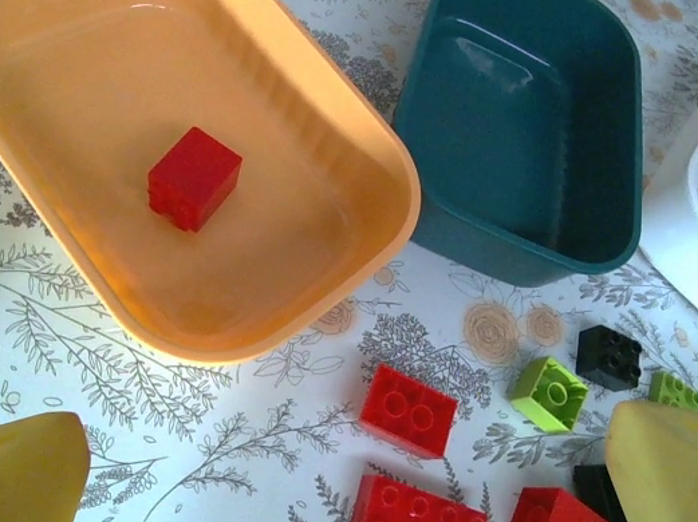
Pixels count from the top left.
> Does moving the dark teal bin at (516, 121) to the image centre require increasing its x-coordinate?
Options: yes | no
no
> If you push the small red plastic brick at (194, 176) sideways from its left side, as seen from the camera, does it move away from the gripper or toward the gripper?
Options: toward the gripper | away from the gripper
toward the gripper
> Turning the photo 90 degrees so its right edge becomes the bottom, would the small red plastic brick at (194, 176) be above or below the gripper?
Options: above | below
above
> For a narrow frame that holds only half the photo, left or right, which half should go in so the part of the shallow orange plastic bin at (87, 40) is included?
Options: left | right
left
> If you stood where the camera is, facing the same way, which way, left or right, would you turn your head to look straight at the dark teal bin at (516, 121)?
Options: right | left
right
